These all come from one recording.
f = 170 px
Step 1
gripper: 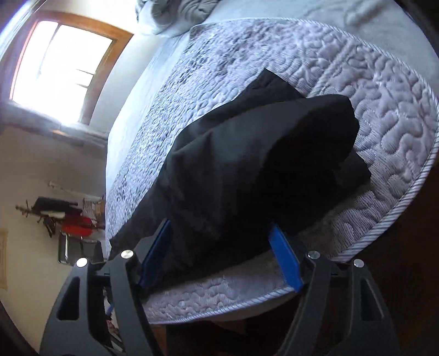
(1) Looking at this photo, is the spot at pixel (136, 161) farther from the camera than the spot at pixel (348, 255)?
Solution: yes
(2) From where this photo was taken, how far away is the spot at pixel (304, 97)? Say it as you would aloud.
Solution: sixteen centimetres
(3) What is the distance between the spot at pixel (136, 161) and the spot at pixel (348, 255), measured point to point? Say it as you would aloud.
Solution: sixty-eight centimetres
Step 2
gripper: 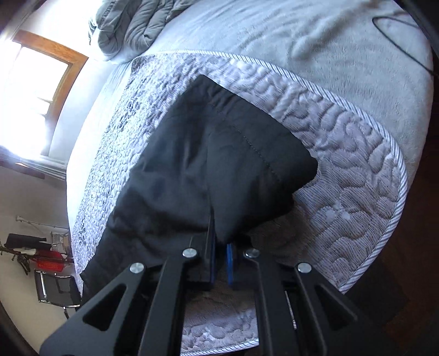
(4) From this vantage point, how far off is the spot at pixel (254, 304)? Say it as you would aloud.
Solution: thirteen centimetres
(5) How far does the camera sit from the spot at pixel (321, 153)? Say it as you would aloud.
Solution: thirteen centimetres
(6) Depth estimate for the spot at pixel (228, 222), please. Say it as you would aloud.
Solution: twelve centimetres
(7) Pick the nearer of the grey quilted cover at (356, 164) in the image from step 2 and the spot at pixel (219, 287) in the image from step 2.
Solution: the grey quilted cover at (356, 164) in the image from step 2
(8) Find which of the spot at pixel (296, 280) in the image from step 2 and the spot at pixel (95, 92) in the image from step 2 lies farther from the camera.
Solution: the spot at pixel (95, 92) in the image from step 2
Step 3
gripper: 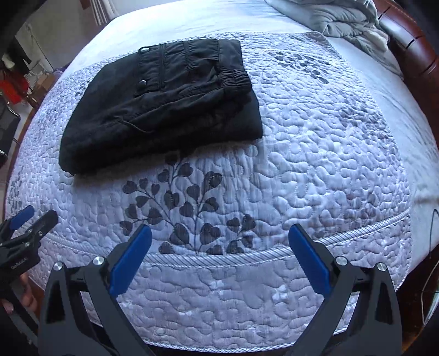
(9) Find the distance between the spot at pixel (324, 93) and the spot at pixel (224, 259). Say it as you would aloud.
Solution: thirty-eight centimetres
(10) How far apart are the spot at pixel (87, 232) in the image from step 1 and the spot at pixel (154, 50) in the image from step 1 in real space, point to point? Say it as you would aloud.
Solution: two hundred forty-five centimetres
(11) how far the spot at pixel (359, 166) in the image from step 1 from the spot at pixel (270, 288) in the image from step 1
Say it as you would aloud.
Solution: sixteen centimetres
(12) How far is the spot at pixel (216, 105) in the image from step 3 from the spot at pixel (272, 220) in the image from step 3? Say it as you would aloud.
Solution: sixteen centimetres
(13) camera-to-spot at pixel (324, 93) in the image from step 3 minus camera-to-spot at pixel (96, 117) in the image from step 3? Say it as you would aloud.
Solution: nine centimetres
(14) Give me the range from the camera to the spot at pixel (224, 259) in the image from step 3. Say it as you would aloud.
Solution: twenty centimetres
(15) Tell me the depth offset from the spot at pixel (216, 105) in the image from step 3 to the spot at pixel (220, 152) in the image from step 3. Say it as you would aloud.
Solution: five centimetres
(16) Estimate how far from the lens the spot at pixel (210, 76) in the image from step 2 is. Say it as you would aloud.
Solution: twenty-two centimetres
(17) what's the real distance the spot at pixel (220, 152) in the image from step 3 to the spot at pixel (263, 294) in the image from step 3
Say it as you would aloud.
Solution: twenty-one centimetres
